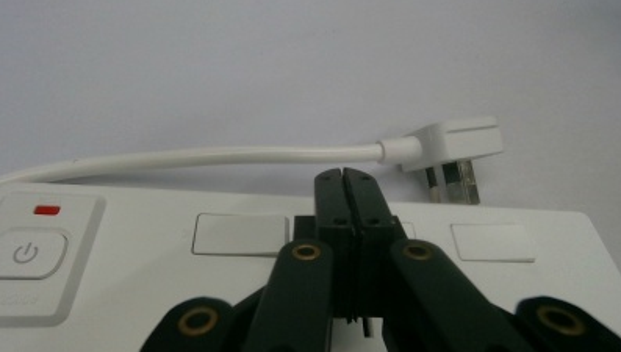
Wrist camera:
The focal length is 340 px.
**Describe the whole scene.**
A white power strip lies on a pale, plain surface, with a power button and a small red light at its left end. A white cable runs behind it and ends in a plug with metal prongs. A black gripper with brass-coloured rings at its joints reaches in from the bottom of the photo.

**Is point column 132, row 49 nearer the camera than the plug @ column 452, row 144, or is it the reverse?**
plug @ column 452, row 144

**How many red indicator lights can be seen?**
There is one red indicator light.

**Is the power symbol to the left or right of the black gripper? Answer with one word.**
Left

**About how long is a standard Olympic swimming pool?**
50 metres

